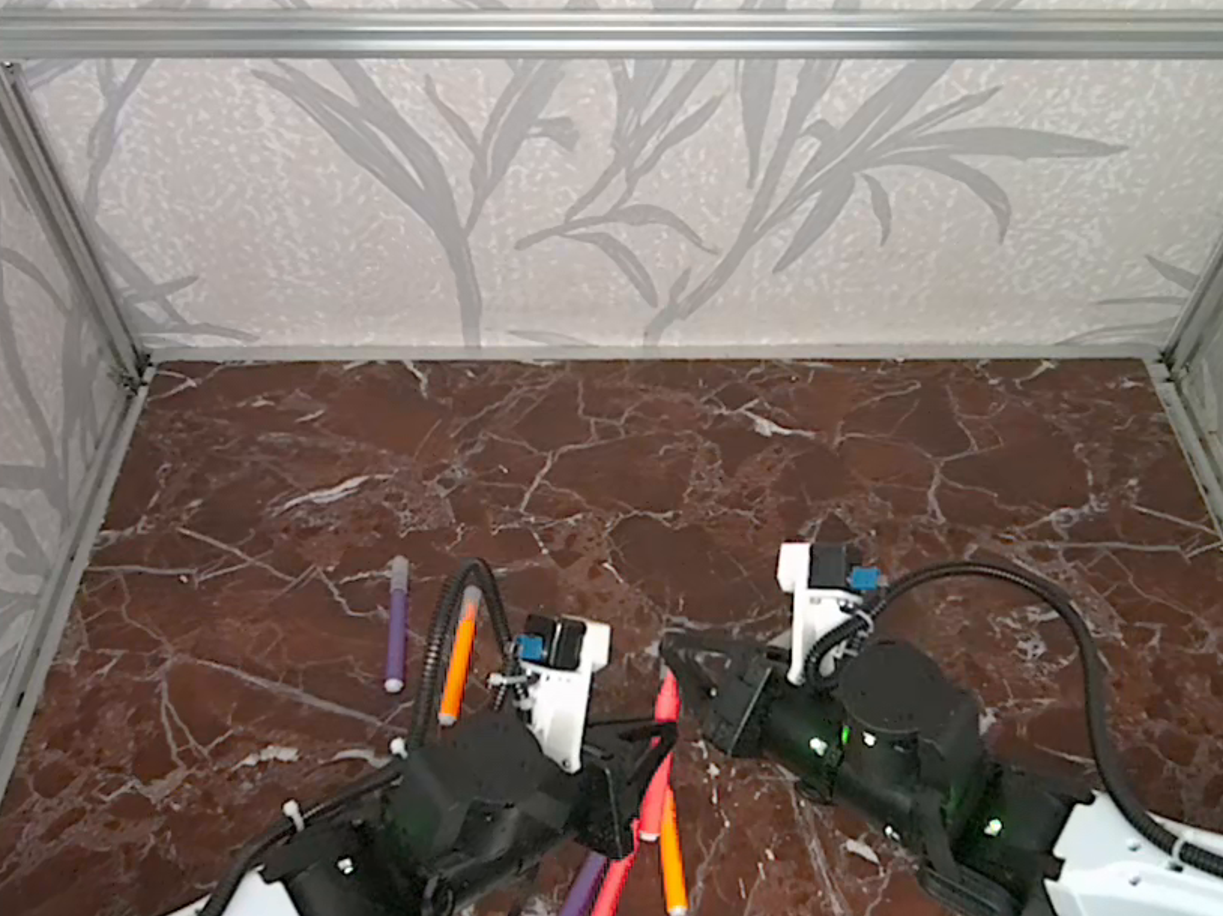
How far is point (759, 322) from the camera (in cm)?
125.4
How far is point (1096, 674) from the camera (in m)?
0.984
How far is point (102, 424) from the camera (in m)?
1.242
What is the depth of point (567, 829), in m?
0.671
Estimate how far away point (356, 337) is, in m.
1.270
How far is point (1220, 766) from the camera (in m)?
0.932
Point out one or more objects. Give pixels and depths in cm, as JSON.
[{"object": "purple highlighter pen", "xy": [395, 668], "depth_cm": 97.7}]
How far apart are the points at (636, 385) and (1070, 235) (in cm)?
48.5
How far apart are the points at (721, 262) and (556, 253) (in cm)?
17.9
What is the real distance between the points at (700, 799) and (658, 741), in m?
0.191
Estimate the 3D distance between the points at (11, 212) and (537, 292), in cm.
52.1
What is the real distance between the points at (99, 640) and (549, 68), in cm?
66.6
